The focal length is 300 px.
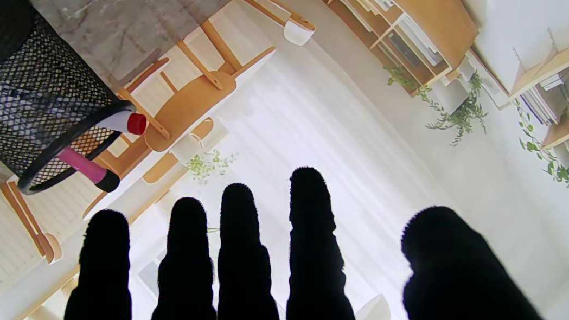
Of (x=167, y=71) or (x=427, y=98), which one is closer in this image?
(x=167, y=71)

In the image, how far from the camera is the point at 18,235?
0.41m

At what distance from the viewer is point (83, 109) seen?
16.9 centimetres

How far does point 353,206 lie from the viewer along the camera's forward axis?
50.4 cm

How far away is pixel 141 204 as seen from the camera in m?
0.45

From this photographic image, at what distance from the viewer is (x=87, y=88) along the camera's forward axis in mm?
177

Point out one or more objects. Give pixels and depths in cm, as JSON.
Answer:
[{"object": "red cap", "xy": [138, 124], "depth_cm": 18.3}, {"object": "pink marker", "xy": [78, 164], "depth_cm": 20.6}, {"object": "cup", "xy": [17, 83], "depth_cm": 16.6}]

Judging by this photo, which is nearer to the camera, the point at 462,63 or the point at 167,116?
the point at 167,116

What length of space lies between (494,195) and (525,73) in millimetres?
304

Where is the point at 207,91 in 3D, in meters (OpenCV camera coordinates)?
(-0.127, -0.111, 0.478)

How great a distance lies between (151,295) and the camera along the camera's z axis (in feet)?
1.44

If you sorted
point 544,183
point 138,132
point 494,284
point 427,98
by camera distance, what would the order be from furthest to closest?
point 544,183, point 427,98, point 138,132, point 494,284

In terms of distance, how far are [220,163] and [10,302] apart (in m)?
0.38

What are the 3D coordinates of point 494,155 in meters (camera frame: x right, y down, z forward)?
(0.399, -0.007, 0.607)

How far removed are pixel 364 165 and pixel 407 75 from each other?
0.19 metres

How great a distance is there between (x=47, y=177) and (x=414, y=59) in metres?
0.58

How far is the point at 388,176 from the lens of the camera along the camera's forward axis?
0.53 m

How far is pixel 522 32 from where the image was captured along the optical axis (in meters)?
0.69
